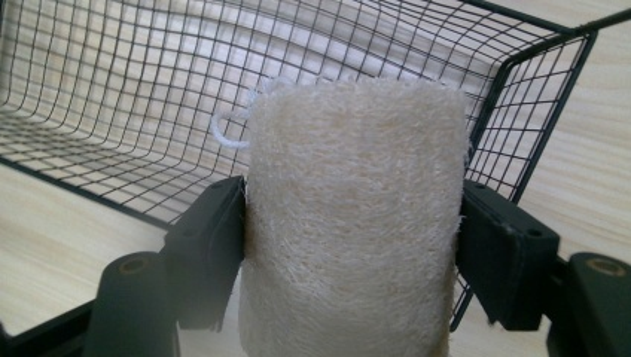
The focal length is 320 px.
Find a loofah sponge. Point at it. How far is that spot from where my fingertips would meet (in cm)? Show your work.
Where the fingertips would meet: at (340, 203), depth ~ 11.2 cm
Loofah sponge: at (360, 145), depth ~ 6.7 cm
Ahead = object depth - fingertip depth = 6.7 - 11.2 = -4.5 cm
Right of the fingertips ~ 0.1 cm
Down from the fingertips ~ -1.5 cm
Straight-line distance = sqrt(ahead**2 + right**2 + down**2) = sqrt((-4.5)**2 + 0.1**2 + (-1.5)**2) = 4.7 cm
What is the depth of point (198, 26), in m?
0.225
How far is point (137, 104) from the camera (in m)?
0.241
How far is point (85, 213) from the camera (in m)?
0.263
